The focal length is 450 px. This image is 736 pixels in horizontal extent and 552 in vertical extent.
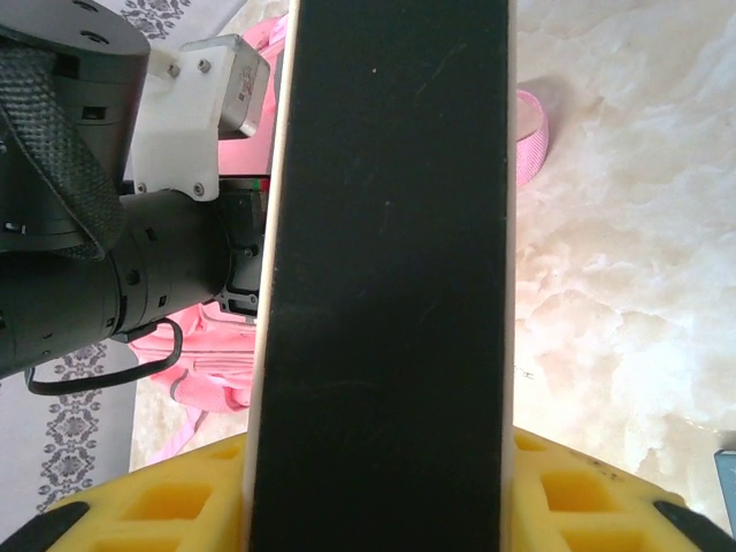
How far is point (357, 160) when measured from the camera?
7.1 cm

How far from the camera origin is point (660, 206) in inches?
8.57

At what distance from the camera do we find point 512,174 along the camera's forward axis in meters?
0.071

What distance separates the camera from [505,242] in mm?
70

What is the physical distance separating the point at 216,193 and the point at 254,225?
0.075ft

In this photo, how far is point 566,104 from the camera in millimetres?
259

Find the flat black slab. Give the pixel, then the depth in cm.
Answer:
[385, 286], 6.8 cm

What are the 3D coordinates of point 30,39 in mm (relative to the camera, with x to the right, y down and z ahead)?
(-75, -53, 99)

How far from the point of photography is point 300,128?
72 millimetres

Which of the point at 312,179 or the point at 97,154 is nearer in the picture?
the point at 312,179

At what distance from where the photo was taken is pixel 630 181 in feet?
0.752

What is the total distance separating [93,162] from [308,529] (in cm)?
11.0

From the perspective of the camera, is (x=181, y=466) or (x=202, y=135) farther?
(x=202, y=135)

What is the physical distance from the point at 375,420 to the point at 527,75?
279 millimetres

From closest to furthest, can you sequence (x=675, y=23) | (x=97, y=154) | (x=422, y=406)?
1. (x=422, y=406)
2. (x=97, y=154)
3. (x=675, y=23)

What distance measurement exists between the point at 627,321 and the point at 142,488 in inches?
8.85

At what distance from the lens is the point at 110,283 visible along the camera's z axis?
0.163 meters

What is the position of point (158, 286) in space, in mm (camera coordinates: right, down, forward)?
(-85, 2, 182)
